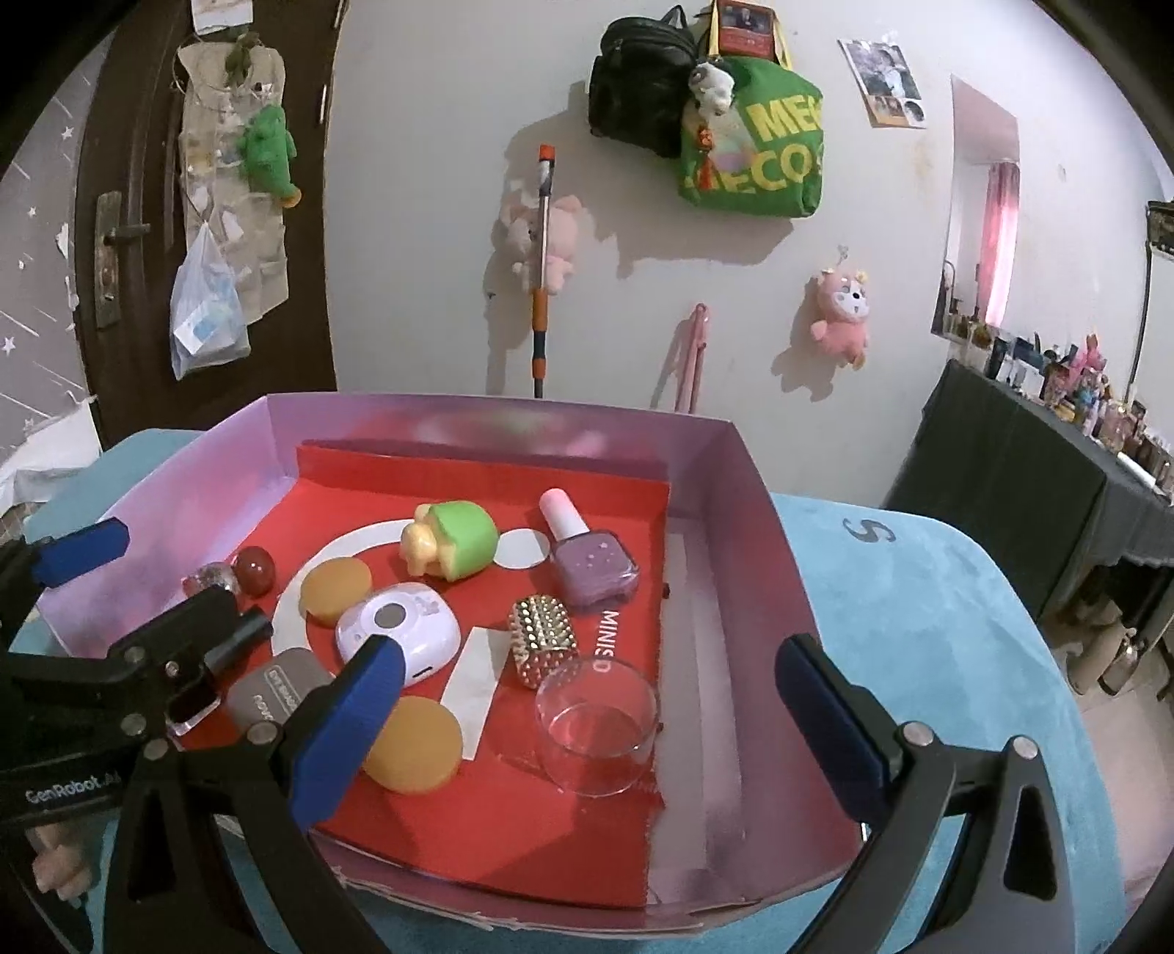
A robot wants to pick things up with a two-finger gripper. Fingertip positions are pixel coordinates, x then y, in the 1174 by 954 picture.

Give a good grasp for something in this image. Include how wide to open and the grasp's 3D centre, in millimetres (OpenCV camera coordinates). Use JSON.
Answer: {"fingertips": [[509, 723], [681, 749]], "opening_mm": 62, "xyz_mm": [2, 81, 144]}

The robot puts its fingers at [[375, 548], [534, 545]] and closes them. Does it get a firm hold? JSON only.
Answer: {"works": true}

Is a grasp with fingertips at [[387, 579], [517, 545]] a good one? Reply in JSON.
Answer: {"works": true}

